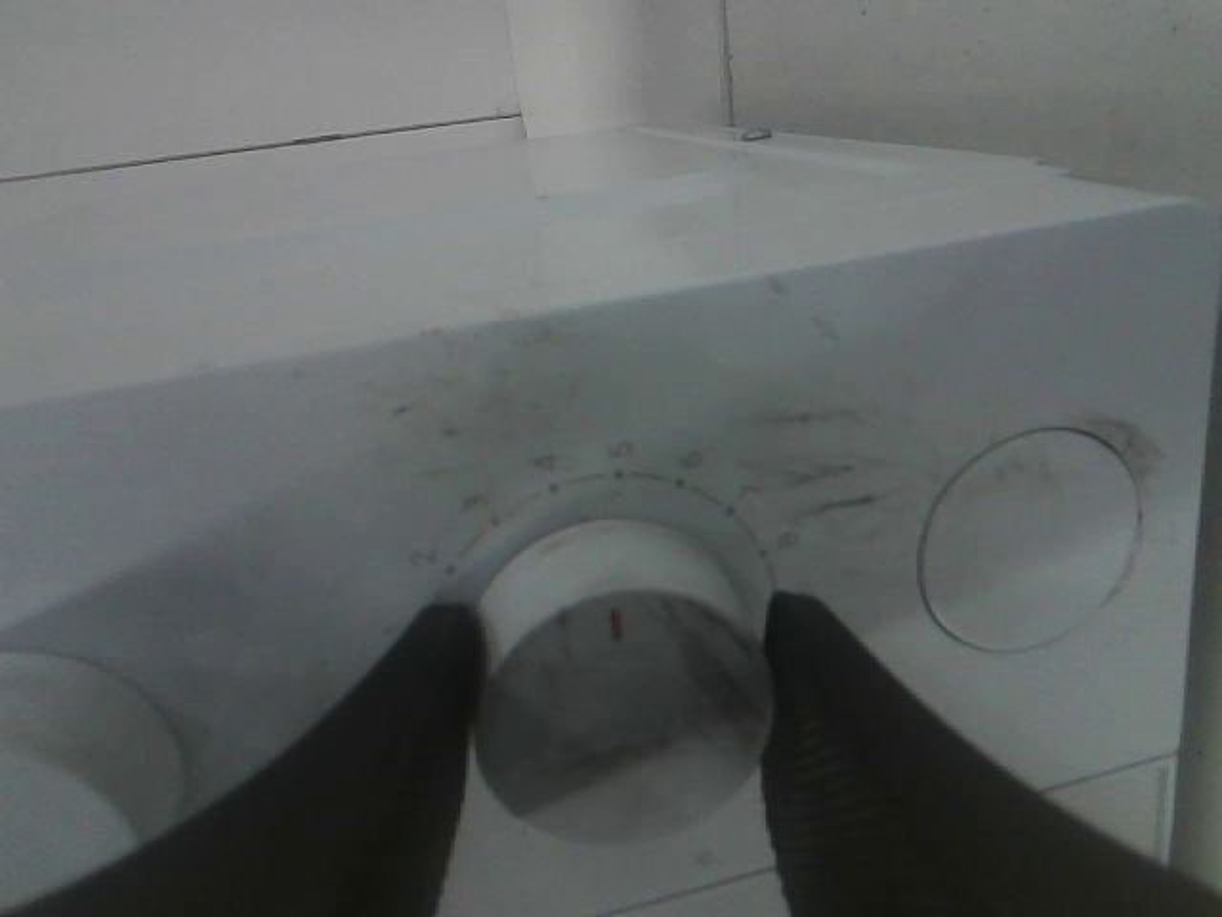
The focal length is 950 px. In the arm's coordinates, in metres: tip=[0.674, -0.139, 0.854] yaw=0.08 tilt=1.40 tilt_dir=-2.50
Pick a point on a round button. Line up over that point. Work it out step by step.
Round button: pixel (1032, 539)
Spot straight below the gripper: (612, 669)
Error right in the image ≈ -0.008 m, ignoring height (the point only appears right of the landing spot because of the viewpoint)
Error up in the image ≈ -0.004 m
Image right, in the arm's axes = (cos(yaw), sin(yaw)) = (cos(0.08), sin(0.08)) = (0.997, 0.080)
Image up, in the arm's axes = (-sin(yaw), cos(yaw)) = (-0.080, 0.997)
Move = error right × image right + error up × image up = -0.008 × (0.997, 0.080) + (-0.004) × (-0.080, 0.997) = (-0.008, -0.005) m
New position = tip + move = (0.674, -0.139) + (-0.008, -0.005) = (0.666, -0.144) m
Length of the move = √((-0.008)² + (-0.005)²) = 0.009 m
Lined up before the move (within 0.02 m)? 0.009 < 0.02, so yes
